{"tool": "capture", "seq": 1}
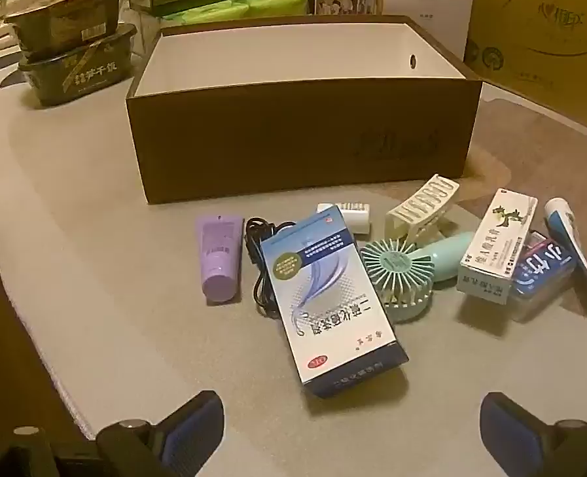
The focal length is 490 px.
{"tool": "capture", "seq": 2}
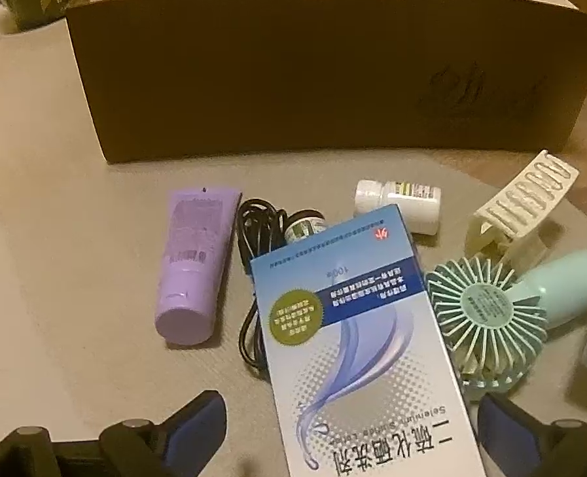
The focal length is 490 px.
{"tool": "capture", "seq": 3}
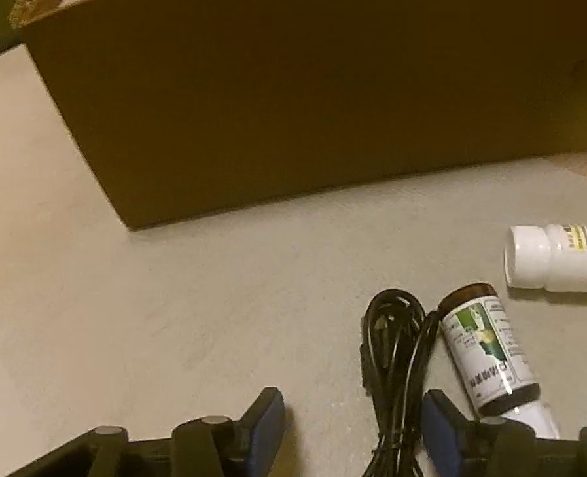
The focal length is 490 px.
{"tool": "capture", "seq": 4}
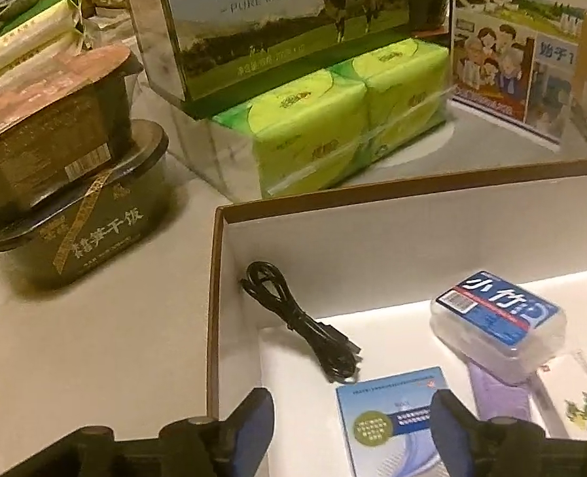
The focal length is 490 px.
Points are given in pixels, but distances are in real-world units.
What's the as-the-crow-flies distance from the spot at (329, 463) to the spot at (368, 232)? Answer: about 0.148 m
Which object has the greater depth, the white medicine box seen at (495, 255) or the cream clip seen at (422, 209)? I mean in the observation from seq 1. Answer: the cream clip
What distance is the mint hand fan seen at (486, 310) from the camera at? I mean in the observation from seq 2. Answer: about 0.202 m
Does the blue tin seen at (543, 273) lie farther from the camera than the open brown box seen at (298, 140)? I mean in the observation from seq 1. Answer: nope
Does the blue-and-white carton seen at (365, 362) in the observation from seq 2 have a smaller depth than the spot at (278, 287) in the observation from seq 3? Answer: yep
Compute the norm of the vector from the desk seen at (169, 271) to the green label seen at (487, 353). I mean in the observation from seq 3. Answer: about 0.141 m
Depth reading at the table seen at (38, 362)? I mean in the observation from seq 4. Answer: about 0.371 m
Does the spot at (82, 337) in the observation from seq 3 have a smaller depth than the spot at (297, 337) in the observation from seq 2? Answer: nope
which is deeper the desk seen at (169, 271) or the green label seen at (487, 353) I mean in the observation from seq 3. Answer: the desk
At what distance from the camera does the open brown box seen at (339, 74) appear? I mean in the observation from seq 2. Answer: about 0.286 m
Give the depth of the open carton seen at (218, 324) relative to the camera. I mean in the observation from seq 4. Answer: about 0.236 m
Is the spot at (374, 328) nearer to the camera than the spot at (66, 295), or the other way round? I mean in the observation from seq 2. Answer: the spot at (374, 328)
